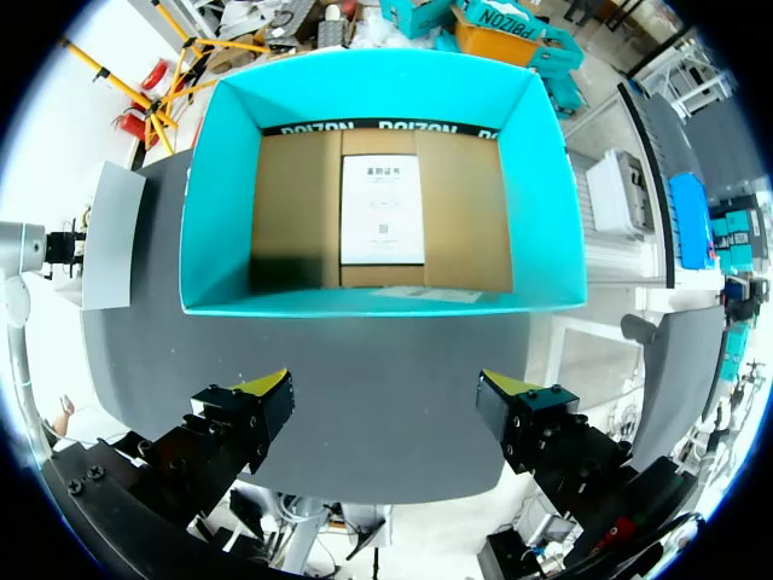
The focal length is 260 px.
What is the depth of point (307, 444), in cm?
35.1
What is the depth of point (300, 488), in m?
0.353
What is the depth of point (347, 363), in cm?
35.0
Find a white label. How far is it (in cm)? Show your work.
Pixel: (381, 212)
Edge pixels: (341, 210), (422, 210)
Span in the image = 422 − 341 = 81 px
Physical span ≈ 11.4 cm
Depth = focal length × physical span ÷ span in the image = 260 × 11.4 ÷ 81 = 36.6 cm
